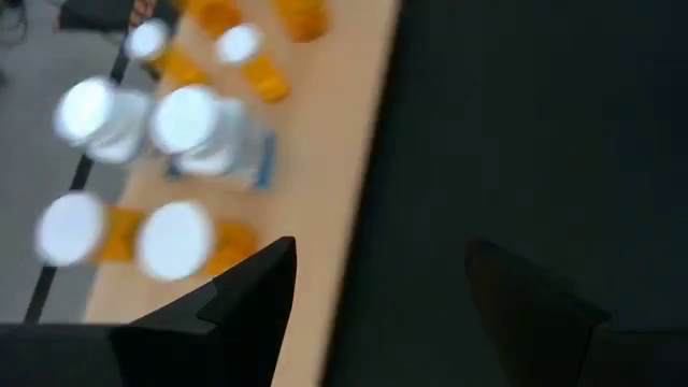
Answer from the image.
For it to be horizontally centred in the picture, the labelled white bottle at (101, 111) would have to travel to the right.
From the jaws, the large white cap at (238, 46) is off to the left as seen in the photo.
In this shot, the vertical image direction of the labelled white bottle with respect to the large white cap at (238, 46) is down.
